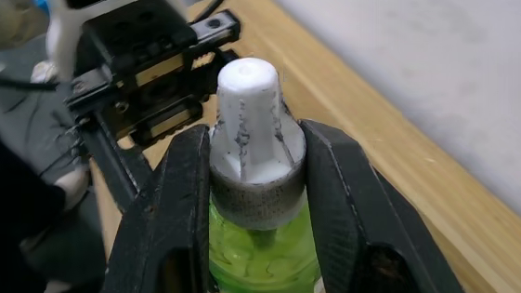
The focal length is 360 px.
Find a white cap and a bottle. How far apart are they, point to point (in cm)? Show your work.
White cap: at (257, 140), depth ≈ 8.3 cm
Bottle: at (264, 264), depth ≈ 9.8 cm
Offset across the image ≈ 3.5 cm
Depth offset = 9.8 − 8.3 = 1.5 cm
Distance = √(offset across the image² + depth offset²) = √(3.5² + 1.5²) = 3.8 cm
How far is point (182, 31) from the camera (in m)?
0.139
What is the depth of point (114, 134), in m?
0.131
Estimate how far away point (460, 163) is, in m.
0.323
